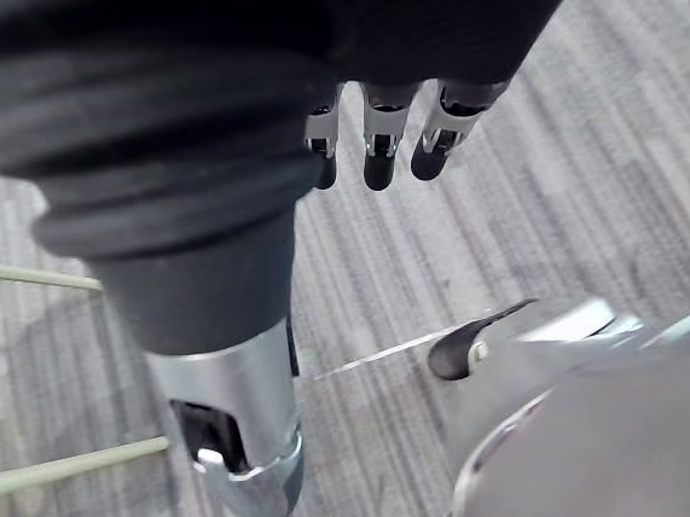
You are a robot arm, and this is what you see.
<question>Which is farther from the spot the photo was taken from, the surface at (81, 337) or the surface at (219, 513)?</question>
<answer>surface at (81, 337)</answer>
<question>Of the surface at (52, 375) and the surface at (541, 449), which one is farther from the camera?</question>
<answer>surface at (52, 375)</answer>
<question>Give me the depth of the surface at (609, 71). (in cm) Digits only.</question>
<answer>60.2</answer>
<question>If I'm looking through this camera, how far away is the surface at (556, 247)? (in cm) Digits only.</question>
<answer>57.4</answer>
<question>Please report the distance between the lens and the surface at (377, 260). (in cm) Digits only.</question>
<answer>63.3</answer>
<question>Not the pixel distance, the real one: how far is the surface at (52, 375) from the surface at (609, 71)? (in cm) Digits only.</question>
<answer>117.7</answer>
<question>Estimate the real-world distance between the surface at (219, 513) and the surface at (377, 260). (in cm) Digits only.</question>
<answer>51.5</answer>
